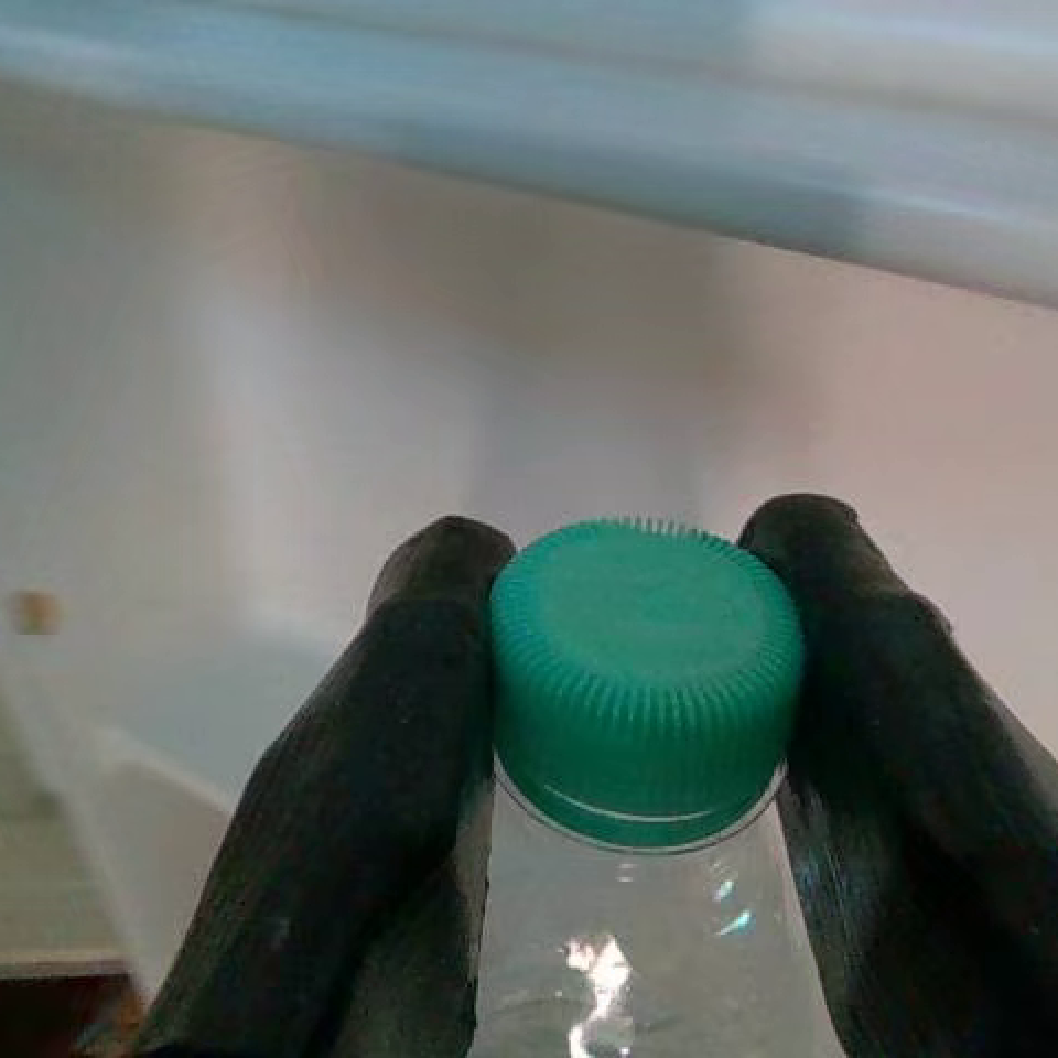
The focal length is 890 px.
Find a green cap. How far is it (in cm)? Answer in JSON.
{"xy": [646, 640], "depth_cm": 7.7}
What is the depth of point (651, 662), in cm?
7.5
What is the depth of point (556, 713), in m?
0.07
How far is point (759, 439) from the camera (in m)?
0.17
